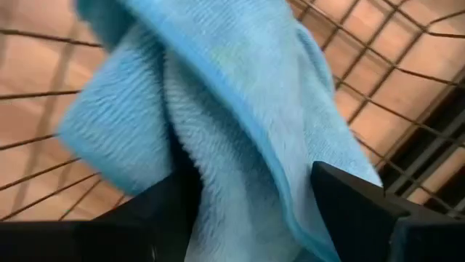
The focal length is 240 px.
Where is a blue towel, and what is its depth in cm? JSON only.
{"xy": [213, 70], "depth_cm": 7.6}
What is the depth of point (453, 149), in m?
0.172
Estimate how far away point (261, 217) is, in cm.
9.9
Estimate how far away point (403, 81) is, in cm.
17.3
